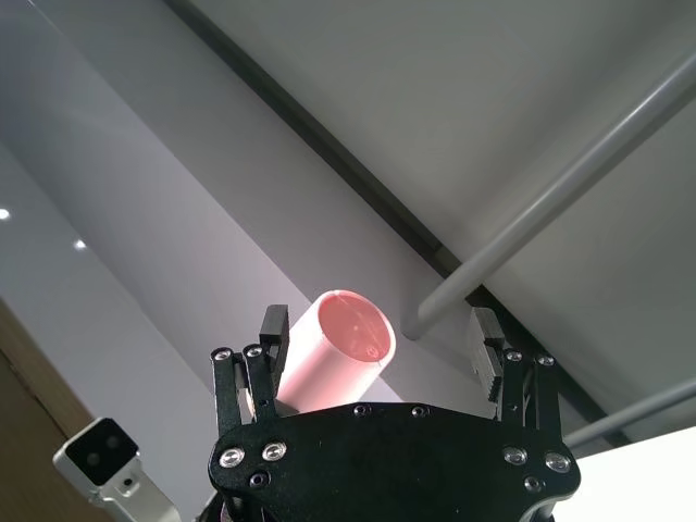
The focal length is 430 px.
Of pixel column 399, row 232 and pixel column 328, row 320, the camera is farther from pixel column 399, row 232.
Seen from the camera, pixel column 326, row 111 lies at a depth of 103.1 centimeters.
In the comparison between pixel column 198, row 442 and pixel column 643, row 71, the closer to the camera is pixel column 643, row 71.
